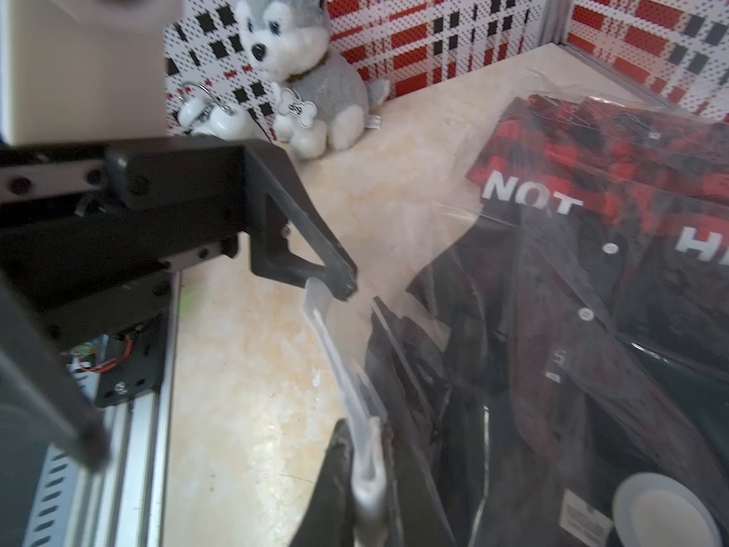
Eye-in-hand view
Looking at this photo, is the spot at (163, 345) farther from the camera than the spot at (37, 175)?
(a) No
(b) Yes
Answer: b
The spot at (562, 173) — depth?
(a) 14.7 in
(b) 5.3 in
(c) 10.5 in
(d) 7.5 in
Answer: a
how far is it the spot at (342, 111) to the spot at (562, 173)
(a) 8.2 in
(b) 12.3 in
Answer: b
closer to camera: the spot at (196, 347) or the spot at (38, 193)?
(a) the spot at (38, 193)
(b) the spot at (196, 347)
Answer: a
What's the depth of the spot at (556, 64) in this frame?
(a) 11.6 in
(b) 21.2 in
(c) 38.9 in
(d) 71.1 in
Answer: b
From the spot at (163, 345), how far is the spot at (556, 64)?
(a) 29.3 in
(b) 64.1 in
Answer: a
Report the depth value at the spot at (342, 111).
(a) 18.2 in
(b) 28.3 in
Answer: a
